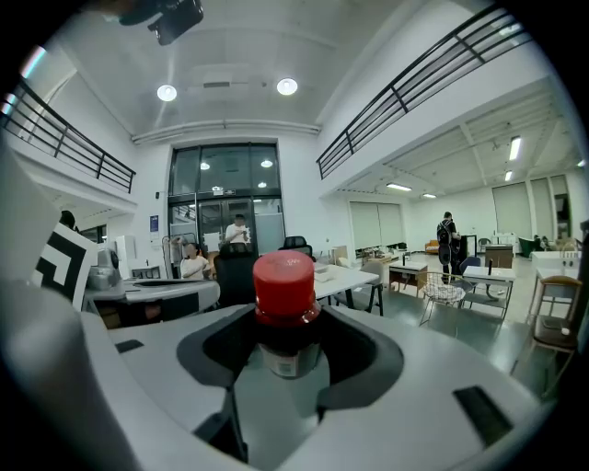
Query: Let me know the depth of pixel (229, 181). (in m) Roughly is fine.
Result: Approximately 3.72 meters.
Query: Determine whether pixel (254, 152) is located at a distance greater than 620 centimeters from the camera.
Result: no
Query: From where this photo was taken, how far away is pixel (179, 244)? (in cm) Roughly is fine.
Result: The depth is 286 centimeters.
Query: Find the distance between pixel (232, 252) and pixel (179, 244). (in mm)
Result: My estimate is 2507 millimeters.
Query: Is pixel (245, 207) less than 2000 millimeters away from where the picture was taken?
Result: no
